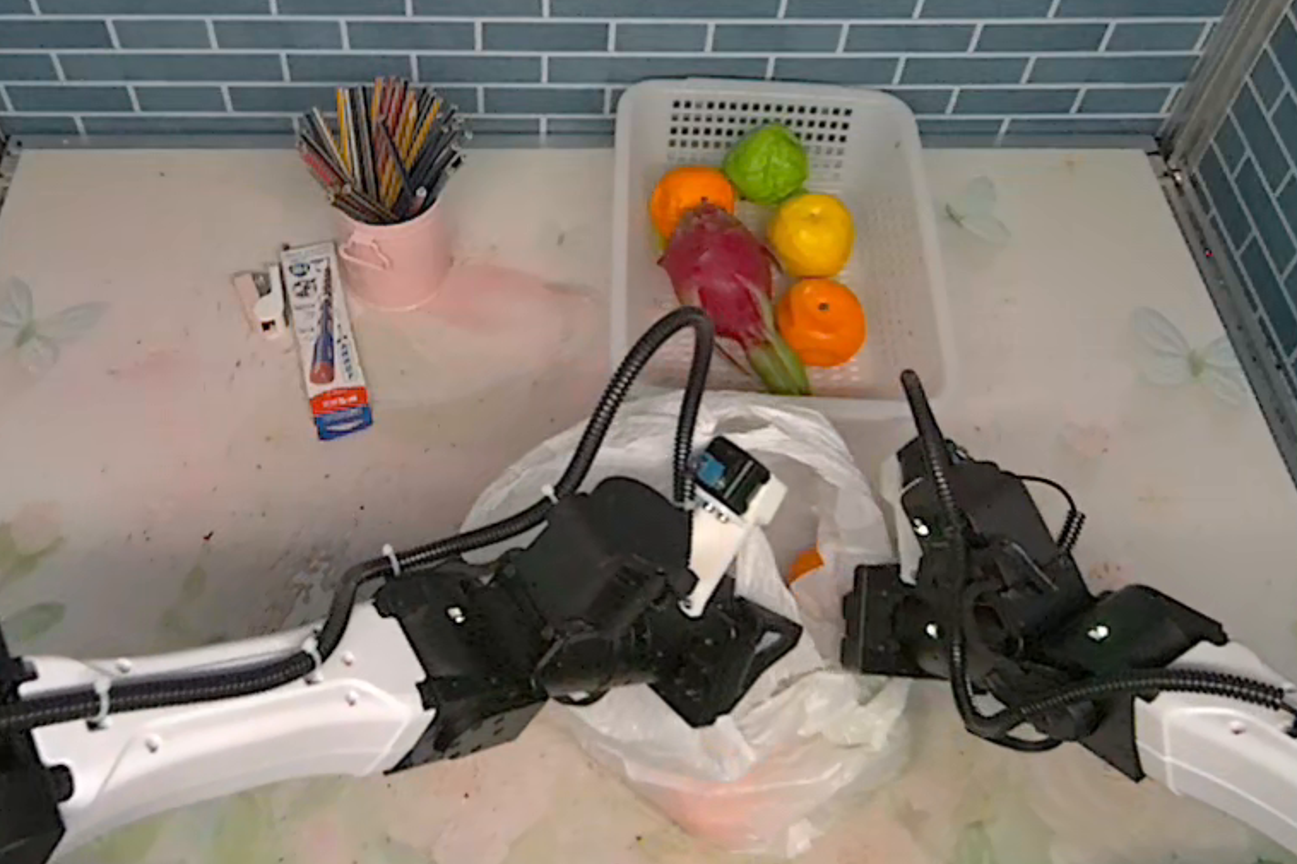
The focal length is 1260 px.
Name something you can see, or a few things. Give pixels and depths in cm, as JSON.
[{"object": "yellow lemon", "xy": [811, 230], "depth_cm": 108.0}, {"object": "small white eraser box", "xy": [262, 305], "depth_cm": 108.2}, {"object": "toothpaste box", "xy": [324, 325], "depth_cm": 107.9}, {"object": "colored pencils bundle", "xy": [380, 149], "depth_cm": 105.5}, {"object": "white plastic basket", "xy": [864, 146], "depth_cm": 116.1}]
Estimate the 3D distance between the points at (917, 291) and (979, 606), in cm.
40.5
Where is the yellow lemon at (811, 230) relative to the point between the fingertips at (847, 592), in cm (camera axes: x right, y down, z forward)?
2.1, -25.5, 21.1
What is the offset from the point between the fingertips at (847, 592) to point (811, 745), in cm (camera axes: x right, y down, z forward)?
-4.0, 7.8, -6.9
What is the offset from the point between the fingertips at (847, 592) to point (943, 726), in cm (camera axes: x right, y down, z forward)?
6.9, 9.5, 0.8
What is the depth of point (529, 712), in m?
0.61
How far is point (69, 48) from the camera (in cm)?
118.4
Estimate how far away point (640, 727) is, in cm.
74.8
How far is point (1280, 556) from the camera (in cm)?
96.2
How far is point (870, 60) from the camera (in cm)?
120.2
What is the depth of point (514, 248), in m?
1.16
